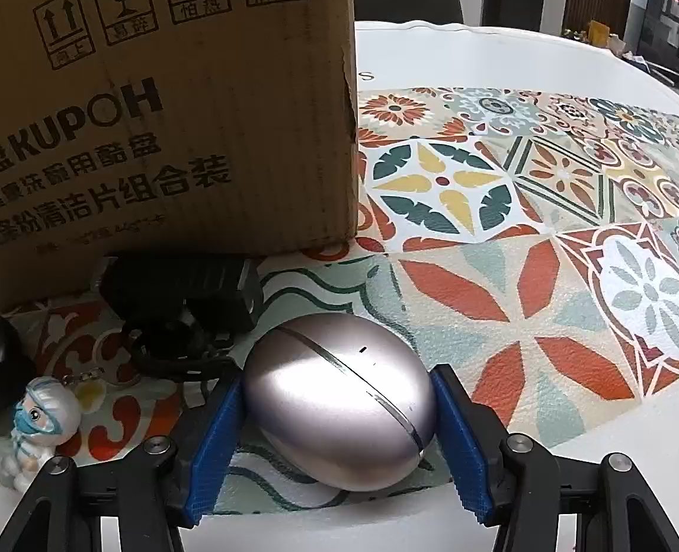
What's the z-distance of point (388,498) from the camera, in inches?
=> 3.9
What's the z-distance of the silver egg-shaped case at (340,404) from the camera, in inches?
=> 3.6
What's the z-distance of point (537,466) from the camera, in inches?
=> 2.5
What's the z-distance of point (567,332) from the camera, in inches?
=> 5.2
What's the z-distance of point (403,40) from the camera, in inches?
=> 15.7
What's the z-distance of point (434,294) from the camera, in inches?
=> 5.8
